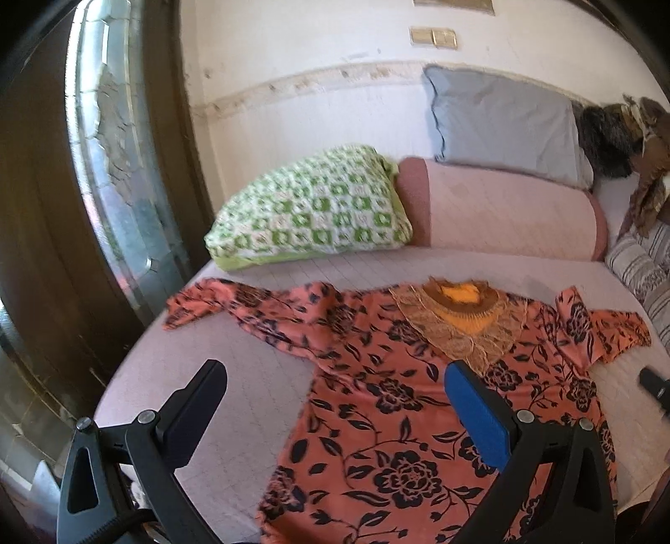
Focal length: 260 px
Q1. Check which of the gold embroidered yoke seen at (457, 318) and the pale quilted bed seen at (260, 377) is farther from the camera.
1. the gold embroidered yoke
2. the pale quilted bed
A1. 1

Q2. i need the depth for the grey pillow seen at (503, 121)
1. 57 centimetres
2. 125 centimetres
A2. 1

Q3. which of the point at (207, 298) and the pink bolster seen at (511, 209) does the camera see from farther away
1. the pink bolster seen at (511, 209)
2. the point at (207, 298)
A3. 1

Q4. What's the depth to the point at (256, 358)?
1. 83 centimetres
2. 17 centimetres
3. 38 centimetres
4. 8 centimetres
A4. 3

